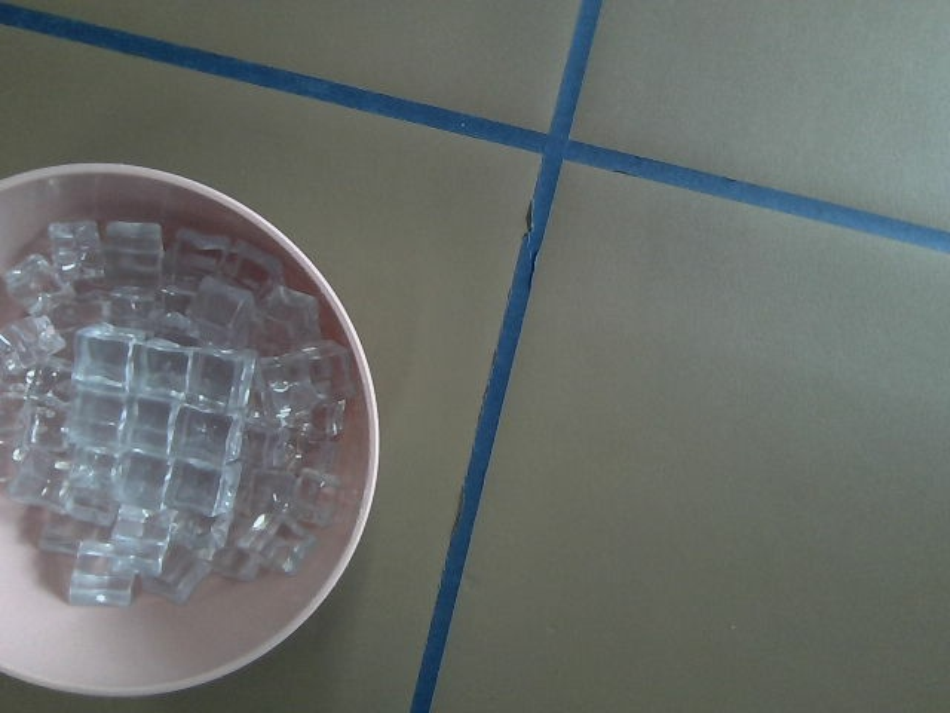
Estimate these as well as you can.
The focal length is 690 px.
Prompt: How wide does the ice seen at 104,580 measure?
[a] 2.6 centimetres [b] 1.5 centimetres [c] 0.8 centimetres [d] 0.5 centimetres
Response: [a]

Prompt: What depth does the camera see the ice seen at 104,580 at?
[a] 54.2 centimetres [b] 30.4 centimetres
Response: [b]

Prompt: The pink bowl — depth?
[a] 53.5 centimetres [b] 29.1 centimetres
Response: [b]

